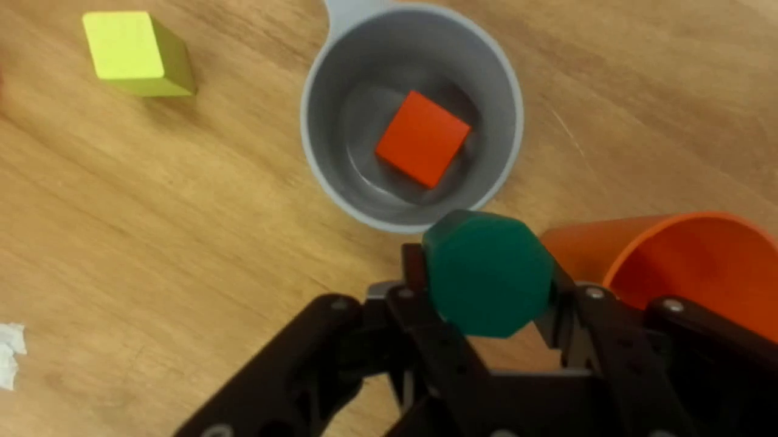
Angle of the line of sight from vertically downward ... 4°
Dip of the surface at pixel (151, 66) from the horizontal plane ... 0°
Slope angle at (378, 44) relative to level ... 81°
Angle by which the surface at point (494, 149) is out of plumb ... 6°
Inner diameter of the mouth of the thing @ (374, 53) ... 8.1 cm
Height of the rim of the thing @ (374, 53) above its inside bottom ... 5.7 cm
